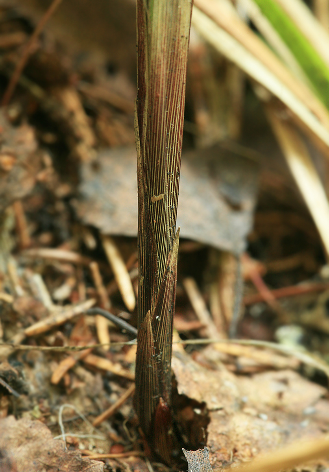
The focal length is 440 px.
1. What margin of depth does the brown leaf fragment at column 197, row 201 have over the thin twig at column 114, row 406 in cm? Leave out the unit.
2.3
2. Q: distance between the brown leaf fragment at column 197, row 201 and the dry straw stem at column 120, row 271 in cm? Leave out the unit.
2.2
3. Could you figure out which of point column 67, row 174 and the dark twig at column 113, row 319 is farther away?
point column 67, row 174
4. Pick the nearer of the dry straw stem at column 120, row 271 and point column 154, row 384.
point column 154, row 384
